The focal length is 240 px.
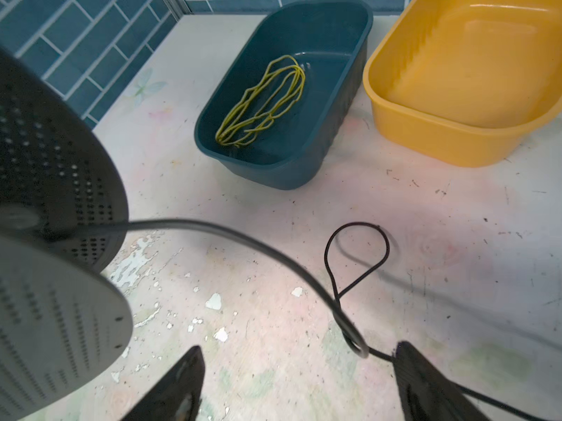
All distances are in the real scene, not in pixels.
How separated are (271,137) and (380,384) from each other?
29.4 cm

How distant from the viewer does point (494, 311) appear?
180 mm

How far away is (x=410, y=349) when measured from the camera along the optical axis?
8.1 cm

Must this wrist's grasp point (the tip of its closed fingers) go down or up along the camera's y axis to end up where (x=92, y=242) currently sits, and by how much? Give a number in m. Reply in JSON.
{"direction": "up", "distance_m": 0.038}

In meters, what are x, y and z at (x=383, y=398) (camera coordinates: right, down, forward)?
(0.084, 0.145, 0.185)

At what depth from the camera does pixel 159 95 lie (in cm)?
50.6

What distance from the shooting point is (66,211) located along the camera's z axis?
117 mm

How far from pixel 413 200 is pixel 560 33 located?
24.1cm

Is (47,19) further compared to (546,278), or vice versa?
(47,19)

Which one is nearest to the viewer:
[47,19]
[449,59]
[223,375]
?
[223,375]

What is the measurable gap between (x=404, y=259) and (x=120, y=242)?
227 millimetres

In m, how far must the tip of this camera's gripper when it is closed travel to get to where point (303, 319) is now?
0.15

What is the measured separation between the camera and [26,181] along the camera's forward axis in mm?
104

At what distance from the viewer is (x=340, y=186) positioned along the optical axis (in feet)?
0.91

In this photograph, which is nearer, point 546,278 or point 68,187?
point 68,187

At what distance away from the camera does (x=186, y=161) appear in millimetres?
394

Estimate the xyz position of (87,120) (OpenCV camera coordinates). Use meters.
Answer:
(-0.439, -0.193, 0.585)

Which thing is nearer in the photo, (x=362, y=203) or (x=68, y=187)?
(x=68, y=187)

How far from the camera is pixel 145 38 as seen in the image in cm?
62.4

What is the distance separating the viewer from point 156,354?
0.906 feet

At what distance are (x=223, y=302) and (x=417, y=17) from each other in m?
0.38

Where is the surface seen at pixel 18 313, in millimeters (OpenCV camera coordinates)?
(-77, 28, 74)

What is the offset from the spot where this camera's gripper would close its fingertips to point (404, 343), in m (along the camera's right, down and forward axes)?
(0.043, -0.005, -0.003)

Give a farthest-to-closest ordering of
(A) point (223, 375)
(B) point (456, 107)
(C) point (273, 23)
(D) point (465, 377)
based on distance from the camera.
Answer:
(C) point (273, 23), (B) point (456, 107), (A) point (223, 375), (D) point (465, 377)

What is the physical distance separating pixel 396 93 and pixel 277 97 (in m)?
0.17

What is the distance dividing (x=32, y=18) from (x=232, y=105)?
1.478 ft

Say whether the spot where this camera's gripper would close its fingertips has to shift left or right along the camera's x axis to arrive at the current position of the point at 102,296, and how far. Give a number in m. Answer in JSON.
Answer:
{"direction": "left", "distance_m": 0.068}
